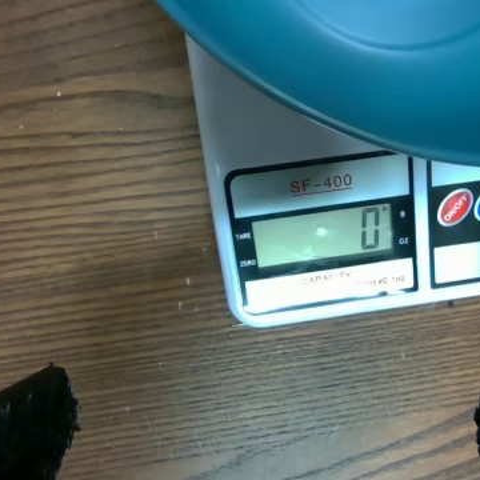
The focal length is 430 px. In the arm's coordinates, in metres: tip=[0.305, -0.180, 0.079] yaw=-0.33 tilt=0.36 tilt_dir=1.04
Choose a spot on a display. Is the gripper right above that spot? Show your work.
Display: at (310, 238)
Going straight down, the gripper lands at: (269, 309)
Error right in the image ≈ 0.015 m
Error up in the image ≈ 0.027 m
Image right, in the arm's axes = (cos(yaw), sin(yaw)) = (cos(-0.33), sin(-0.33)) = (0.946, -0.324)
Image up, in the arm's axes = (-sin(yaw), cos(yaw)) = (0.324, 0.946)
Move = error right × image right + error up × image up = 0.015 × (0.946, -0.324) + 0.027 × (0.324, 0.946) = (0.023, 0.021) m
Goal = tip + move = (0.305, -0.180) + (0.023, 0.021) = (0.328, -0.159) m
Length of the move = √(0.023² + 0.021²) = 0.031 m
Lined up (within 0.02 m)? 0.031 ≥ 0.02, so no
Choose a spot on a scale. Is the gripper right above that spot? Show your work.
Scale: at (363, 228)
Going straight down, the gripper lands at: (269, 309)
Error right in the image ≈ 0.035 m
Error up in the image ≈ 0.031 m
Image right, in the arm's axes = (cos(yaw), sin(yaw)) = (cos(-0.33), sin(-0.33)) = (0.946, -0.324)
Image up, in the arm's axes = (-sin(yaw), cos(yaw)) = (0.324, 0.946)
Move = error right × image right + error up × image up = 0.035 × (0.946, -0.324) + 0.031 × (0.324, 0.946) = (0.043, 0.018) m
Goal = tip + move = (0.305, -0.180) + (0.043, 0.018) = (0.348, -0.162) m
Length of the move = √(0.043² + 0.018²) = 0.047 m
Lined up (within 0.02 m)? 0.047 ≥ 0.02, so no
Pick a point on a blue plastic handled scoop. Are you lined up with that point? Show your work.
Blue plastic handled scoop: at (476, 82)
Going straight down, the gripper lands at: (269, 309)
Error right in the image ≈ 0.064 m
Error up in the image ≈ 0.080 m
Image right, in the arm's axes = (cos(yaw), sin(yaw)) = (cos(-0.33), sin(-0.33)) = (0.946, -0.324)
Image up, in the arm's axes = (-sin(yaw), cos(yaw)) = (0.324, 0.946)
Move = error right × image right + error up × image up = 0.064 × (0.946, -0.324) + 0.080 × (0.324, 0.946) = (0.086, 0.055) m
Goal = tip + move = (0.305, -0.180) + (0.086, 0.055) = (0.391, -0.125) m
Length of the move = √(0.086² + 0.055²) = 0.102 m
Lined up (within 0.02 m)? 0.102 ≥ 0.02, so no
